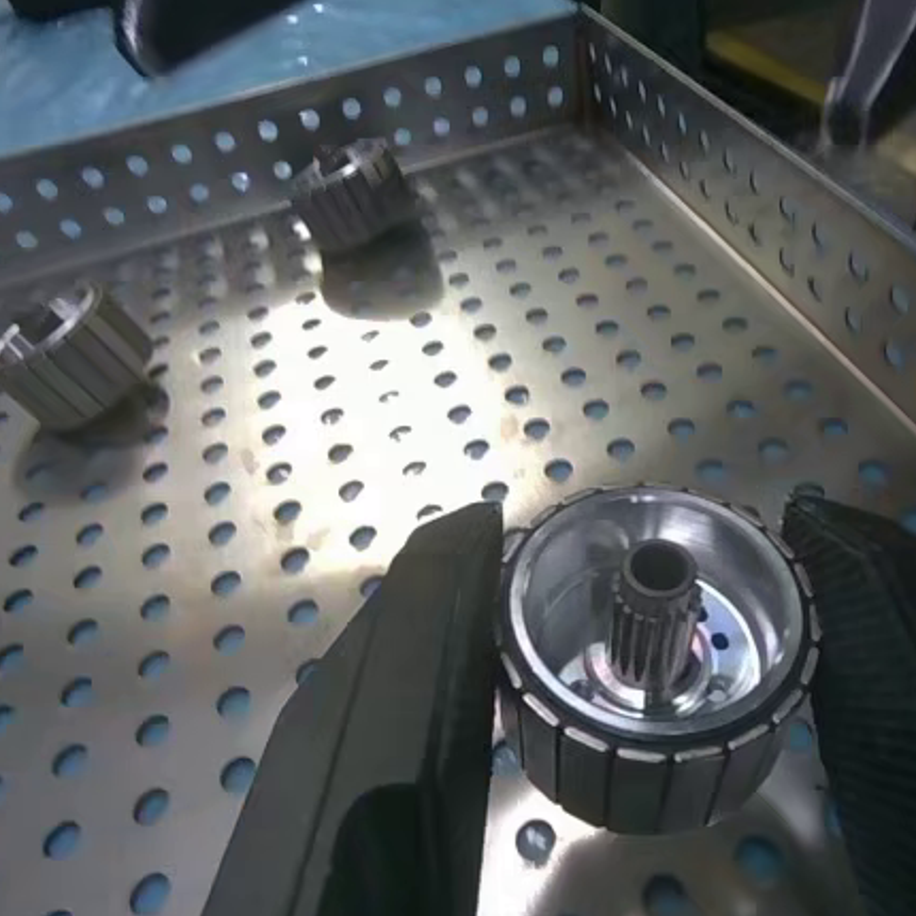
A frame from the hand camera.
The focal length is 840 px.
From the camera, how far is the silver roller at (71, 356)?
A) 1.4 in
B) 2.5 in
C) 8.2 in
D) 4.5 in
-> C
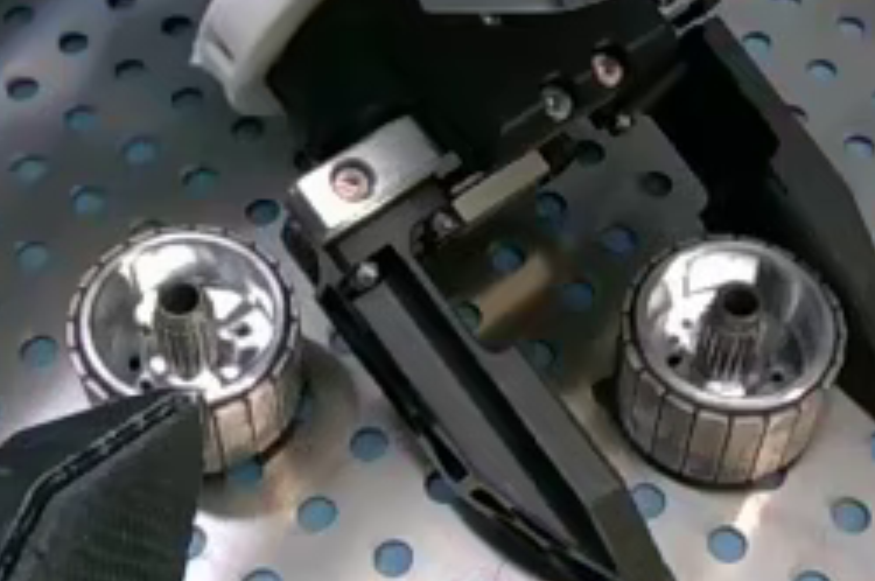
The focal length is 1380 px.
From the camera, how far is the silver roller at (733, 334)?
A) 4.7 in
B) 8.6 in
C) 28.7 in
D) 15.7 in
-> B
